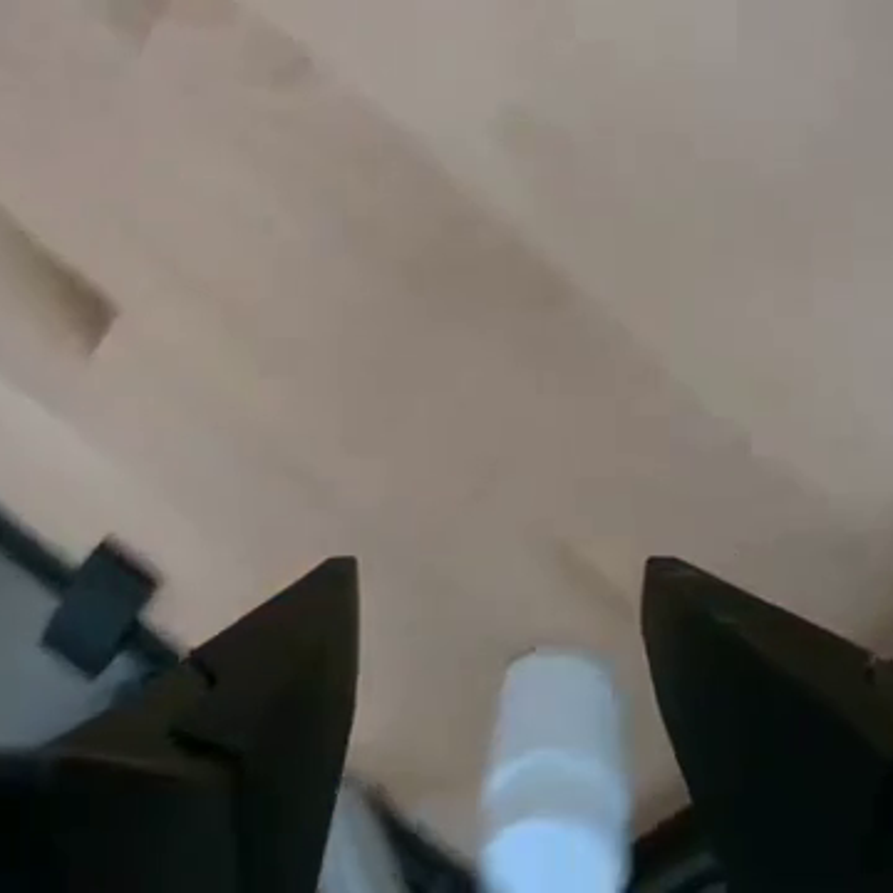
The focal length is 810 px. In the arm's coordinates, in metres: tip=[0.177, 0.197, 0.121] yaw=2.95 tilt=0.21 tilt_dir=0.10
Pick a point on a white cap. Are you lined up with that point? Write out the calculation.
White cap: at (556, 790)
Where the gripper would land: (550, 328)
Error right in the picture ≈ 0.012 m
Error up in the picture ≈ -0.112 m
Picture right, in the arm's axes = (cos(yaw), sin(yaw)) = (cos(2.95), sin(2.95)) = (-0.982, 0.190)
Picture up, in the arm's axes = (-sin(yaw), cos(yaw)) = (-0.190, -0.982)
Move = error right · picture right + error up · picture up = 0.012 · (-0.982, 0.190) + (-0.112) · (-0.190, -0.982) = (0.009, 0.112) m
Goal = tip + move = (0.177, 0.197) + (0.009, 0.112) = (0.186, 0.309) m
Length of the move = √(0.009² + 0.112²) = 0.112 m
Lined up (within 0.02 m)? 0.112 ≥ 0.02, so no
